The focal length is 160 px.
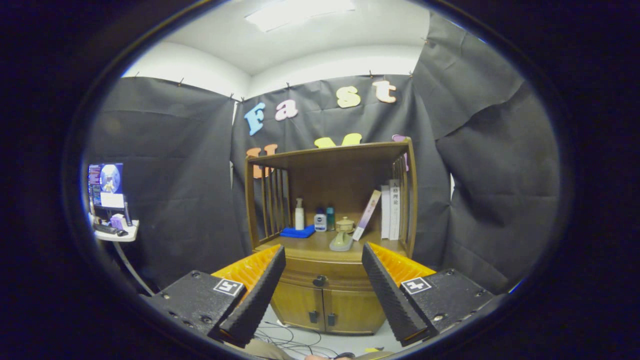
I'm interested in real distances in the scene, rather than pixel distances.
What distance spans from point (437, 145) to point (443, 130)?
126 mm

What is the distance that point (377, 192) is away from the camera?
550 millimetres

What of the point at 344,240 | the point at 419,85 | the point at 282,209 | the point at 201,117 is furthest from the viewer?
the point at 201,117

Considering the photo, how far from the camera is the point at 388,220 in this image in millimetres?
529

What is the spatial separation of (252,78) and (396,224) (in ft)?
8.361

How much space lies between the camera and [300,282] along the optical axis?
39.9 centimetres

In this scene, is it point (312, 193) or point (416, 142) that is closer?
point (312, 193)

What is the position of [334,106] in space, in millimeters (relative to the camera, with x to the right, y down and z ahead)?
(78, -668, 1100)

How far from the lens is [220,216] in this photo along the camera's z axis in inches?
42.36

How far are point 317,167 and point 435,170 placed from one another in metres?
0.734

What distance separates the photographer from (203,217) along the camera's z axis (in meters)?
0.937

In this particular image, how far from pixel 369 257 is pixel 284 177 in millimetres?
706

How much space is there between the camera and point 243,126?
4.235 feet

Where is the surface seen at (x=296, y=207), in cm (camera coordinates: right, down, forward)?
(-13.1, 13.3, 74.1)

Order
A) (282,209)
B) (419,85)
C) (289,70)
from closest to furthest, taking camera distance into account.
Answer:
(282,209) → (419,85) → (289,70)

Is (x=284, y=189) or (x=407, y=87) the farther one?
(x=407, y=87)

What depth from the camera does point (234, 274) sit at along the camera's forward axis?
0.079 m

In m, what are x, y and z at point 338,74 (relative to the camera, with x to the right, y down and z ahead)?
(0.137, -1.197, 1.211)

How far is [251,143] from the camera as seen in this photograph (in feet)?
4.139

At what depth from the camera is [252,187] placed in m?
0.526

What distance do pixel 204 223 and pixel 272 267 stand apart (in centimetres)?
124.0

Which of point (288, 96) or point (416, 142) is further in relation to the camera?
point (288, 96)

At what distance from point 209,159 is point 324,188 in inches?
39.73
